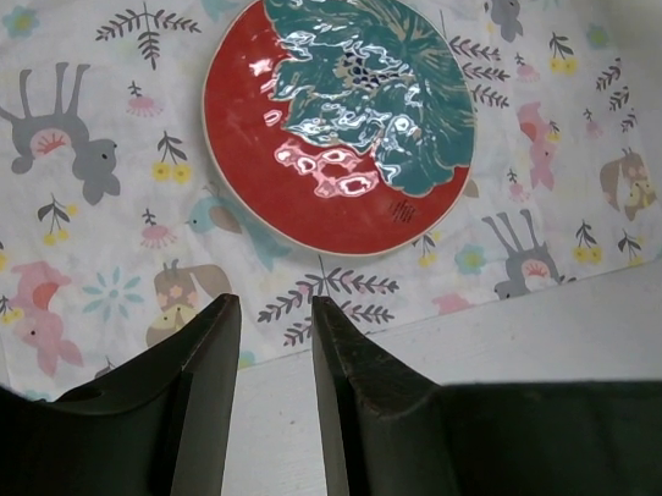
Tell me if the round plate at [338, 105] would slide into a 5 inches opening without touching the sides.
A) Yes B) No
B)
